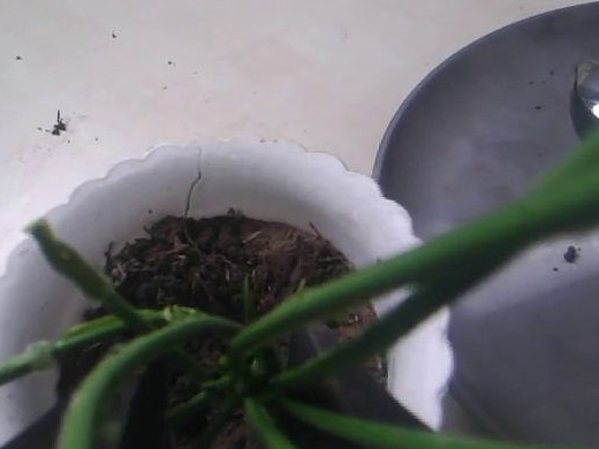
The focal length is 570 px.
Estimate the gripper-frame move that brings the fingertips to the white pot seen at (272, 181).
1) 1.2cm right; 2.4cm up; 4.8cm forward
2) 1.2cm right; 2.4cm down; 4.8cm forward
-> 1) 1.2cm right; 2.4cm up; 4.8cm forward
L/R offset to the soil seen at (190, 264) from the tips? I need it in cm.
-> 1.0cm left
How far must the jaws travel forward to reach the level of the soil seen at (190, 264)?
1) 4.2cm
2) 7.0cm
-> 1) 4.2cm
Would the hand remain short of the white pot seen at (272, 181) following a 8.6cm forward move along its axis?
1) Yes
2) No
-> 2) No
